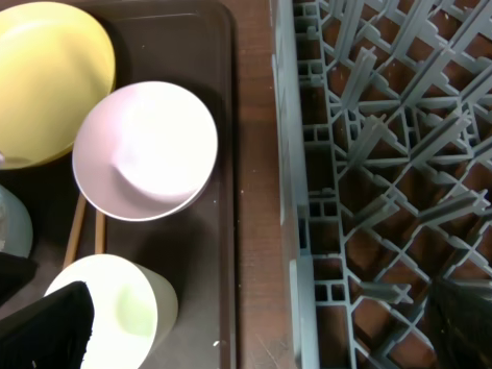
Which way is the black tray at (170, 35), left or right of the gripper jaws?
Answer: left
Tell me the along-axis distance from the gripper's tips to the black tray. (in metres) Digits only.
Answer: 0.311
In the image, to point at the black tray, up or down for the end effector?
Answer: up
